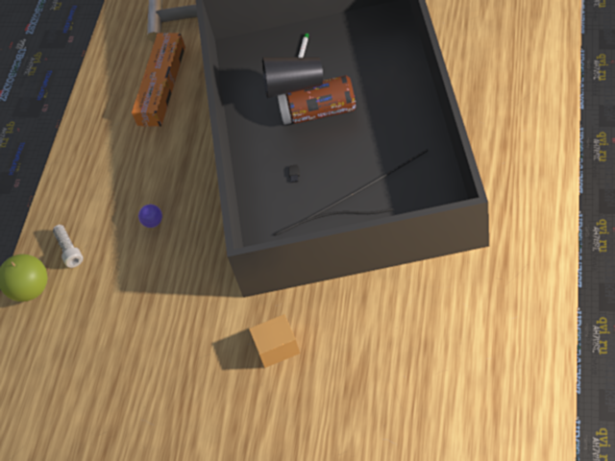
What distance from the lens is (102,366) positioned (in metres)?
1.68

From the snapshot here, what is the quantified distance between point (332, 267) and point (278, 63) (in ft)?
1.23

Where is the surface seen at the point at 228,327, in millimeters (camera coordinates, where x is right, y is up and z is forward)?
(-125, -152, 1687)

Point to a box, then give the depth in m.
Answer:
(159, 80), 1.968 m

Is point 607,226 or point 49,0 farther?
point 49,0

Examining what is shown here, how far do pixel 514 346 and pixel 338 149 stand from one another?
1.576ft

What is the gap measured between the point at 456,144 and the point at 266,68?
343mm

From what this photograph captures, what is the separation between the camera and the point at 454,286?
1.67 m

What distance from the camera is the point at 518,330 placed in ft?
5.27

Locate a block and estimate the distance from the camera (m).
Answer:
[275,341], 1.608 m

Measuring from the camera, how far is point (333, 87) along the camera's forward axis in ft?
6.08

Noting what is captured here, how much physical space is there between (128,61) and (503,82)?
0.71 m

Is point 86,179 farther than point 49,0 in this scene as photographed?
No

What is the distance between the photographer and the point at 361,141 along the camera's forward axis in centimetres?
185.8

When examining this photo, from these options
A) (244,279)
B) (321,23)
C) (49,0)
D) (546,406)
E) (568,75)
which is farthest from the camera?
(49,0)

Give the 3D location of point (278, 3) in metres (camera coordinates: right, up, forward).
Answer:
(-0.055, 0.425, 2.006)

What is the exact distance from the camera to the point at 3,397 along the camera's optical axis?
1.68m

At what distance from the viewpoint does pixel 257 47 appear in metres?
2.03

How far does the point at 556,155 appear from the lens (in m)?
1.78
